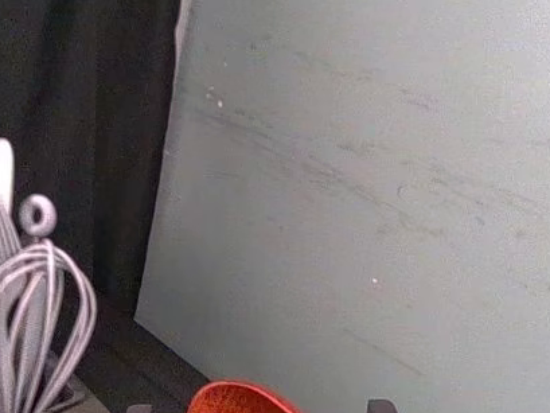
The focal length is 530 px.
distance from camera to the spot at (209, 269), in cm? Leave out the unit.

90.1

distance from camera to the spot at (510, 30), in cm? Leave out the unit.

60.2

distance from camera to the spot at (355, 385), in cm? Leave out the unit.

78.4

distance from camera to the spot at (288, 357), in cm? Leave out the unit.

84.2

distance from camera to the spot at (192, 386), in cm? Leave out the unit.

50.5

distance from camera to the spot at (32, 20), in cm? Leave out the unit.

73.4

